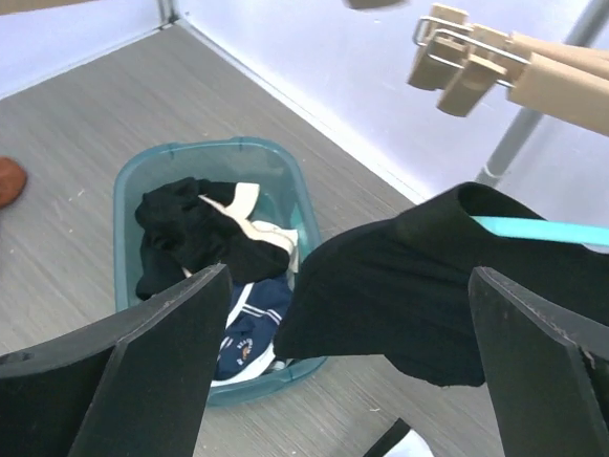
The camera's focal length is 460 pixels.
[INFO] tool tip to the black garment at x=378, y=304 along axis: 2 inches
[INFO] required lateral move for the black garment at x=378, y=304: Right
